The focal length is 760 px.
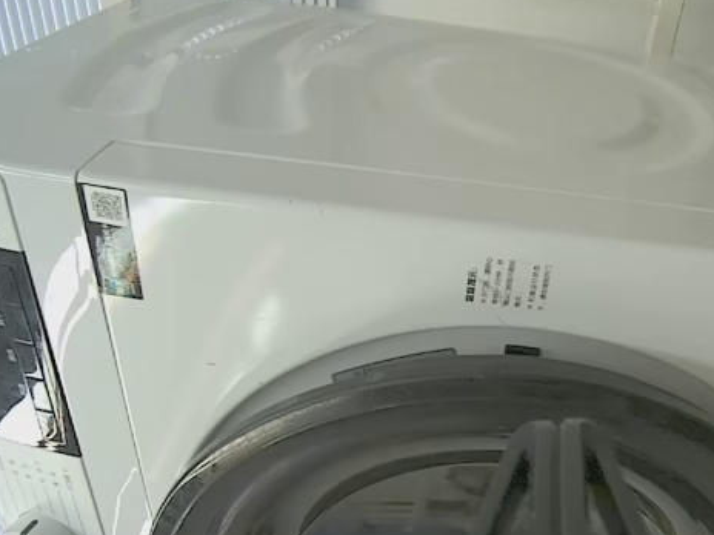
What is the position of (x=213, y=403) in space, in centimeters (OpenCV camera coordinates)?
(-8.8, 8.6, 49.6)

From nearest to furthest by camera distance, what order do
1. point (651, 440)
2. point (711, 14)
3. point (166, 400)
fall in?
point (651, 440) < point (166, 400) < point (711, 14)

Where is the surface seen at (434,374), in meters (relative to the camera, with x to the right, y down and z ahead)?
(0.042, 0.061, 0.429)

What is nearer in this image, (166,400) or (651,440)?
(651,440)

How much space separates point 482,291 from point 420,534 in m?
0.198

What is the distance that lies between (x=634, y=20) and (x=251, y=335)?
104.7 centimetres

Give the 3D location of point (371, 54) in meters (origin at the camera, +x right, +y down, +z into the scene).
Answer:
(0.016, -0.185, 0.721)

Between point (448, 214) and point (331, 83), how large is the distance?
0.772 feet

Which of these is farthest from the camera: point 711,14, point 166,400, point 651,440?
point 711,14

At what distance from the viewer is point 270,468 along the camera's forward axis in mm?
459

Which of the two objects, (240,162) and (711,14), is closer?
(240,162)

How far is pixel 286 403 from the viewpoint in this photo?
45.2 centimetres

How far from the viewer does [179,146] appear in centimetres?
49.9

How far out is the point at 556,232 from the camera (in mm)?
418

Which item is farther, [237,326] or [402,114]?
[402,114]

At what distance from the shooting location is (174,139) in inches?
19.98

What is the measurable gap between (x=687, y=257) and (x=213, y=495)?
31.2cm

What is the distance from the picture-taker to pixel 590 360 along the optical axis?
432 millimetres

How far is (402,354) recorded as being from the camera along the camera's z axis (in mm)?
454

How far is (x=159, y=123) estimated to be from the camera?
532mm

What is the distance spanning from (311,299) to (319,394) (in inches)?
2.16

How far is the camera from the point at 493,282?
0.423 metres

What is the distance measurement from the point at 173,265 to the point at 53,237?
0.067 metres
